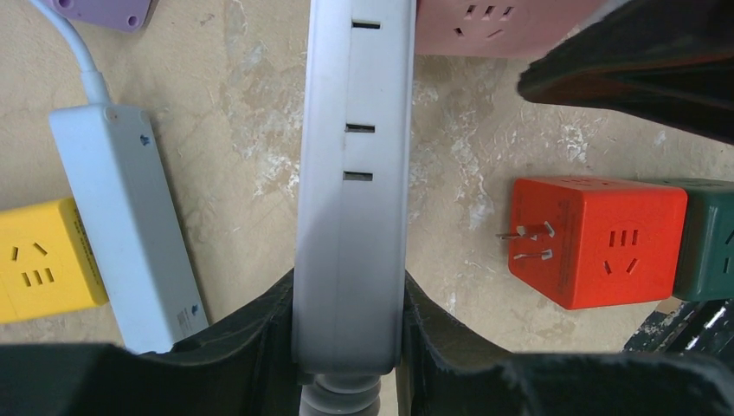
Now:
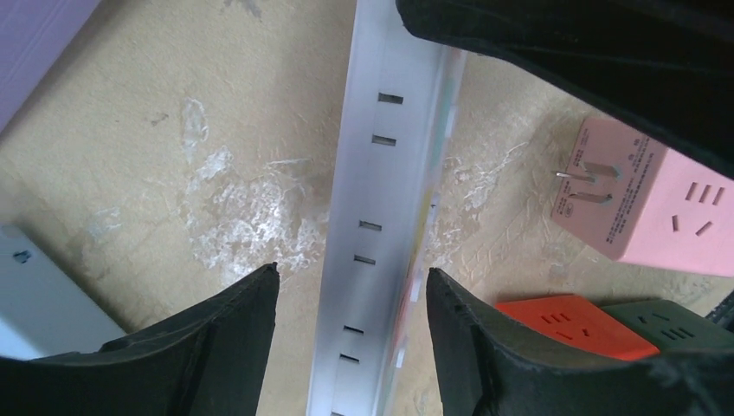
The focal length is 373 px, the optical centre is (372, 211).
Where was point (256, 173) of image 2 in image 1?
[288, 64]
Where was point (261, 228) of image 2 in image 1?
[292, 117]
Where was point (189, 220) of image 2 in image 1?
[229, 112]
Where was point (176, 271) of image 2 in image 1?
[217, 163]
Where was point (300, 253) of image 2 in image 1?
hidden
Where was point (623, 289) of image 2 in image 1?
[648, 172]
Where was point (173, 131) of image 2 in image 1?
[218, 29]
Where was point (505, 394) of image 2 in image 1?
on the gripper
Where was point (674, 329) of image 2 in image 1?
[701, 184]
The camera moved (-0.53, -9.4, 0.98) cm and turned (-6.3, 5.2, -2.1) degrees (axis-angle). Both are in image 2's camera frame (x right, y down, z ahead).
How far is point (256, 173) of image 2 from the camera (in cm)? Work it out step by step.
Same point in image 1: (288, 64)
Lens distortion: small
With the camera's turn undone = (288, 64) rotated by (6.3, -5.2, 2.1) degrees = (253, 6)
Parallax in y = 6 - 173 = -167 px
Pixels from centre = 6 - 211 = -205 px
Depth = (focal length × move down - pixels from centre × move ahead) / parallax = (373 × (-9.4) - (-205) × 0.98) / (-167) = (-3506.2 - (-200.9)) / (-167) = -3305.3 / (-167) = 19.8 cm
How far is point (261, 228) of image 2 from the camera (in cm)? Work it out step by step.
Same point in image 1: (292, 117)
Lens distortion: small
With the camera's turn undone = (292, 117) rotated by (6.3, -5.2, 2.1) degrees = (257, 65)
Parallax in y = 65 - 228 = -163 px
Pixels from centre = 65 - 211 = -146 px
Depth = (focal length × move down - pixels from centre × move ahead) / parallax = (373 × (-9.4) - (-146) × 0.98) / (-163) = (-3506.2 - (-143.08)) / (-163) = -3363.12 / (-163) = 20.6 cm
